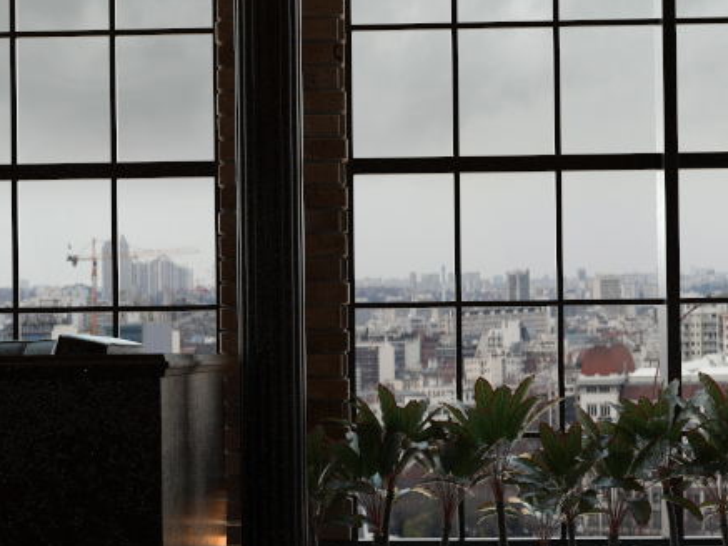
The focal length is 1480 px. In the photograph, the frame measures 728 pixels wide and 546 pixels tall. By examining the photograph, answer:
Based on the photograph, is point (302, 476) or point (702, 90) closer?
point (302, 476)

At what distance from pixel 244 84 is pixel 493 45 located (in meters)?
1.62

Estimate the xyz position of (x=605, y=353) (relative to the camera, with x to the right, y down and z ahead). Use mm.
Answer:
(923, 312, 5710)

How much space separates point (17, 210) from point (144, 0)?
0.95 m

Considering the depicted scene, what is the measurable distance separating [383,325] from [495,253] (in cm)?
51

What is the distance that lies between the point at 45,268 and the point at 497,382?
5.91 ft

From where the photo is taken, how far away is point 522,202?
18.8 ft

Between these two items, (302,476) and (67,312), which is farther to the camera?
(67,312)

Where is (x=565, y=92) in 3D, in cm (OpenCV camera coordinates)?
(77, -69, 577)

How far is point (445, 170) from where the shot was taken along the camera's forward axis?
5724 millimetres

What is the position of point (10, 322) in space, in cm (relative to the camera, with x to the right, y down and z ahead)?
(-137, 19, 568)

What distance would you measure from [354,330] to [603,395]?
39.1 inches

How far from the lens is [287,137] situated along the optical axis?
4417 millimetres

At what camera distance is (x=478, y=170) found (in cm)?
573

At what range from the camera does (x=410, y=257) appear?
572 cm

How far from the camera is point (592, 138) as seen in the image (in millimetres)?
5760

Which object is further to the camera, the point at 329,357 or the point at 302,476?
the point at 329,357

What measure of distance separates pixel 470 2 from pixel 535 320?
4.11ft

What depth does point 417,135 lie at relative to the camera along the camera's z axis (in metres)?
5.75

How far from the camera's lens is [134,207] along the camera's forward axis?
5714 mm

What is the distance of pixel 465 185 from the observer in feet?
18.8
